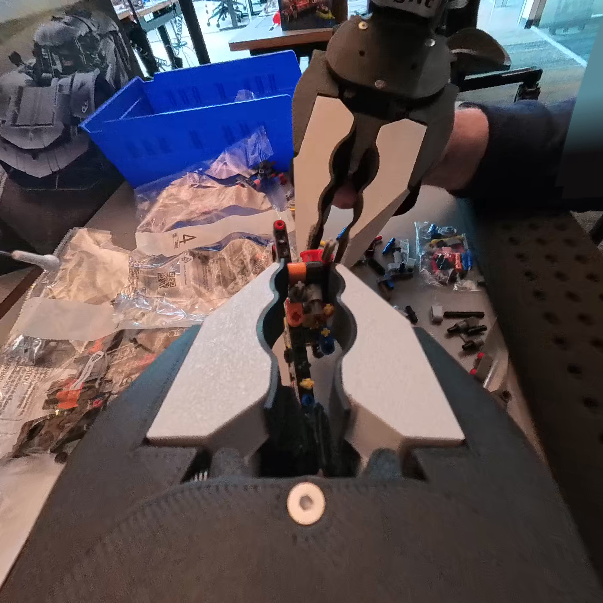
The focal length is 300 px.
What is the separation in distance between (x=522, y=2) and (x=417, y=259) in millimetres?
5243

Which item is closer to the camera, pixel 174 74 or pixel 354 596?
pixel 354 596

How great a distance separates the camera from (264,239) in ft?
1.102

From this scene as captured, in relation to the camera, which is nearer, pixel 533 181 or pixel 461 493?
pixel 461 493

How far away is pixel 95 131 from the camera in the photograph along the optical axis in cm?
39.7

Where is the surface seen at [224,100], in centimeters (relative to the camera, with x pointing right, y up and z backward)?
(-13.8, 36.6, -54.0)

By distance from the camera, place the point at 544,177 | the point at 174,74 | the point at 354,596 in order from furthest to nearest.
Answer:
the point at 174,74 → the point at 544,177 → the point at 354,596

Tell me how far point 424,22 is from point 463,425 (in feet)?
0.718

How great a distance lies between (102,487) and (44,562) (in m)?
0.011

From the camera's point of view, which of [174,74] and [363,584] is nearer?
[363,584]

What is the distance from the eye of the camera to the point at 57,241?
1.317ft

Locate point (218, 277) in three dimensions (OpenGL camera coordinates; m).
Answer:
(-0.084, 0.025, -0.307)

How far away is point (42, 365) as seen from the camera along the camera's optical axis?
266mm

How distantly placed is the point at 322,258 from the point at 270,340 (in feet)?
0.171

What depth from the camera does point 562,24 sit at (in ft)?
9.364

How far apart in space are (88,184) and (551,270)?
0.575 m

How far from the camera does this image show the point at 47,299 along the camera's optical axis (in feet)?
0.953

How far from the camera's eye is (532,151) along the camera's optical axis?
0.840 feet

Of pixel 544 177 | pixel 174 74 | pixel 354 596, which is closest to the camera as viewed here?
pixel 354 596

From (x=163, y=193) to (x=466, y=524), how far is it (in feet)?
1.421

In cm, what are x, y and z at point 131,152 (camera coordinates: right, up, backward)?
(-23.6, 20.9, -42.1)

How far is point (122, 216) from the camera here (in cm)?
43.4

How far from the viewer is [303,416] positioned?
13.0cm
